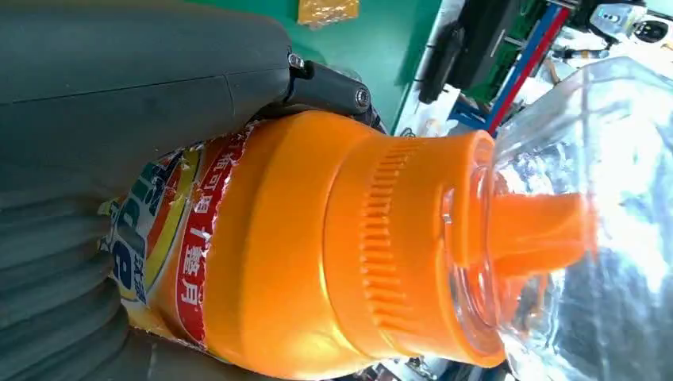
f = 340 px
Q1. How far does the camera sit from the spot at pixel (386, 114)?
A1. Around 31.4 inches.

